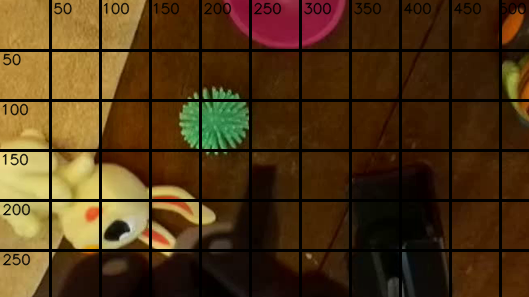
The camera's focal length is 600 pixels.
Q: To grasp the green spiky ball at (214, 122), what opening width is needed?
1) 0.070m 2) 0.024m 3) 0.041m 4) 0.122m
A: 3) 0.041m
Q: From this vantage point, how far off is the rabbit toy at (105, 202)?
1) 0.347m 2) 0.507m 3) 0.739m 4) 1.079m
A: 1) 0.347m
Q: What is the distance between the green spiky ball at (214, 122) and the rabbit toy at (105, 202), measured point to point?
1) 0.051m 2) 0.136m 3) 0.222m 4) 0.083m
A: 4) 0.083m
